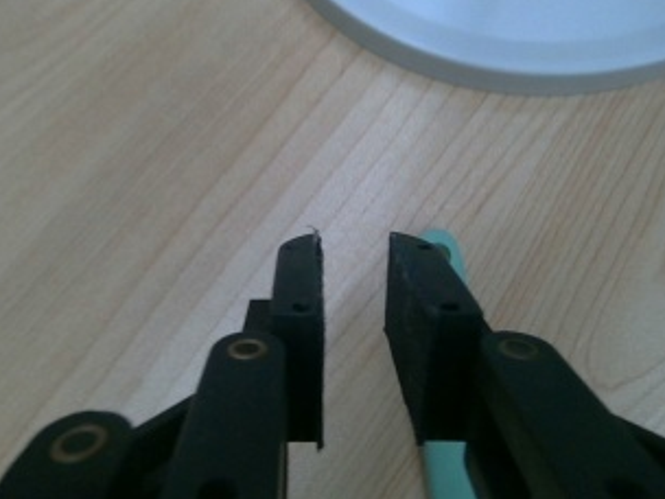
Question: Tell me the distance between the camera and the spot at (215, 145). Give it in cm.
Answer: 16.3

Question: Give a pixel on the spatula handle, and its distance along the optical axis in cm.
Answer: (451, 476), 13.1 centimeters

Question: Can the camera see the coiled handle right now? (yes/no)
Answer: No

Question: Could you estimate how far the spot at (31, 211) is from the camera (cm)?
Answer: 16.2

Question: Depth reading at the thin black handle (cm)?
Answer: Can't see any thin black handle

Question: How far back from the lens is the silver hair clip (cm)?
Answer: Silver hair clip not visible

